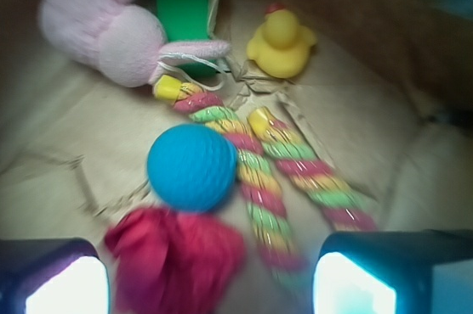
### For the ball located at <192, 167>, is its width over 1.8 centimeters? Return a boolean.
True

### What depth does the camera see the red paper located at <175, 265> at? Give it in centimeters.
10.9 centimeters

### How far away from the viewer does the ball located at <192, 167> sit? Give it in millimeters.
120 millimeters

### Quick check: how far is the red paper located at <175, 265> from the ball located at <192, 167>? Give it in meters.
0.040 meters

